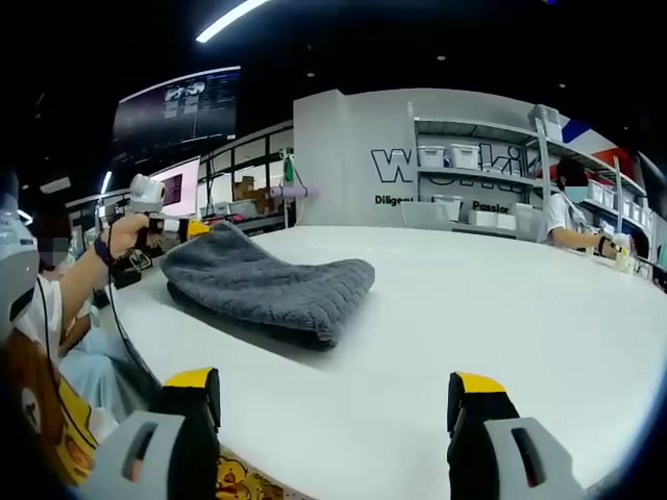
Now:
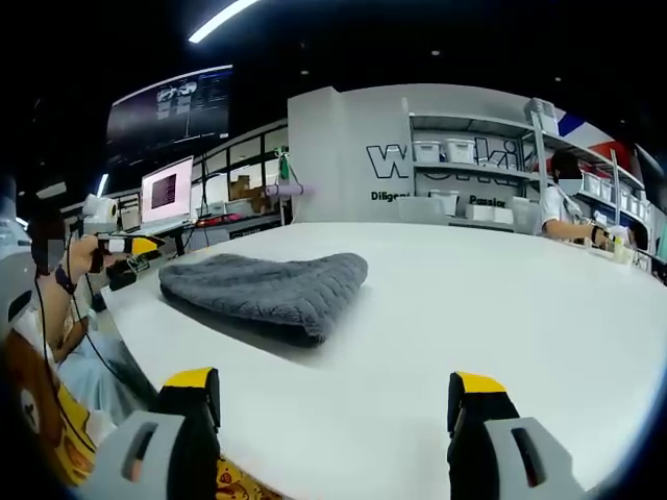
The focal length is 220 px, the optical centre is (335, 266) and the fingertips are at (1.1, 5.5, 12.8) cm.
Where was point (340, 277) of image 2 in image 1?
[349, 283]
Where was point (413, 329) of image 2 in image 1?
[418, 334]
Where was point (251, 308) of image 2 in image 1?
[264, 313]
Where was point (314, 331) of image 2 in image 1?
[326, 336]
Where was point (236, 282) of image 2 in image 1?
[245, 285]
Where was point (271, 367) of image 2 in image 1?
[278, 369]
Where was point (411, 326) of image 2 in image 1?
[416, 331]
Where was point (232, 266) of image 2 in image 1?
[239, 267]
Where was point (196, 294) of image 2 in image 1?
[204, 295]
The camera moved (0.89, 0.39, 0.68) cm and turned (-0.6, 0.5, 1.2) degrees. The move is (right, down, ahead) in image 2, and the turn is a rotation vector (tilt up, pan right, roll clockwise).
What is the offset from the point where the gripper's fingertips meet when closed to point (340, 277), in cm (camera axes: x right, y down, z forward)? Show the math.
Match in image 1: (349, 283)
Lens distortion: small
Corrected for the turn = (349, 283) rotated by (0.6, -0.5, -1.2) degrees = (347, 280)
Disparity in x = 347 - 340 = 7 px, too small to triangulate
Depth ≈ 25.4 cm
Right of the camera = (x - centre x) * depth / focal length = (340 - 335) * 25.4 / 220 = 0.6 cm
Down from the camera = (y - centre y) * depth / focal length = (277 - 266) * 25.4 / 220 = 1.3 cm
From the fingertips = (right, down, depth) - fingertips = (0.6, 1.3, 25.4) - (1.1, 5.5, 12.8) = (-0.5, -4.2, 12.6) cm
Between the fingers? no
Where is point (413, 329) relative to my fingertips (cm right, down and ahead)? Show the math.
Match in image 1: (418, 334)
Lens distortion: small
Corrected for the turn = (418, 334) rotated by (0.6, -0.5, -1.2) degrees = (417, 330)
Disparity in x = 417 - 413 = 4 px, too small to triangulate
Depth ≈ 20.5 cm
Right of the camera ≈ 7.8 cm
Down from the camera ≈ 6.4 cm
From the fingertips = (right, down, depth) - fingertips = (7.8, 6.4, 20.5) - (1.1, 5.5, 12.8) = (6.7, 0.9, 7.7) cm
Between the fingers? no
